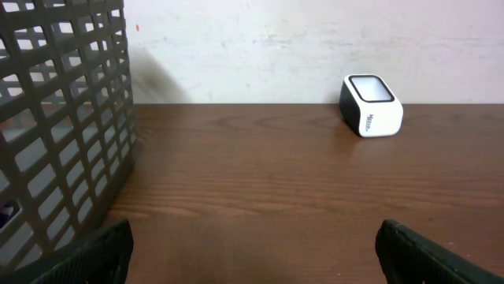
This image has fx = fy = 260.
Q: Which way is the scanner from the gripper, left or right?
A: Right
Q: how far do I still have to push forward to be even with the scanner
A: 37.9 cm
